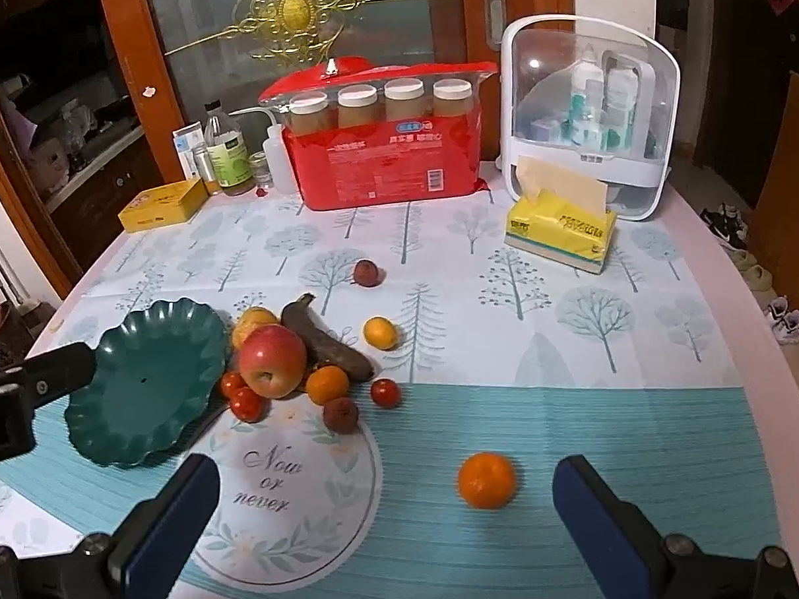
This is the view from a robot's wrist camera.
Smaller in real life: the orange @ column 485, row 477 or the apple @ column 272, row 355?
=> the orange
Down or up in the picture: which way must the apple go to end up at the orange @ column 485, row 477?
=> down
The apple is fixed in place; which horizontal direction should the orange @ column 485, row 477 be shifted to reach it?
=> left
